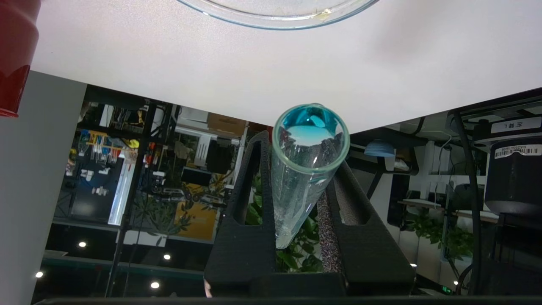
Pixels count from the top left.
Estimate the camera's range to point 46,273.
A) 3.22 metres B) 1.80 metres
A
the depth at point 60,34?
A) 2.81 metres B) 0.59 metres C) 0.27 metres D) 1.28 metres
C
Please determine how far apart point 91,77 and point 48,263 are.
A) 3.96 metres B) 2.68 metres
A
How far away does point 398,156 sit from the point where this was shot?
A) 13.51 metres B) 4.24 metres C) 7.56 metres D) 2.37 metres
D
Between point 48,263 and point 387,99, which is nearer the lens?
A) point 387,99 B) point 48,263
A
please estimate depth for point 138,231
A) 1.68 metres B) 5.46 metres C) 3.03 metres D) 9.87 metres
C
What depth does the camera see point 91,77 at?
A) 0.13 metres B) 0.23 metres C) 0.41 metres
C
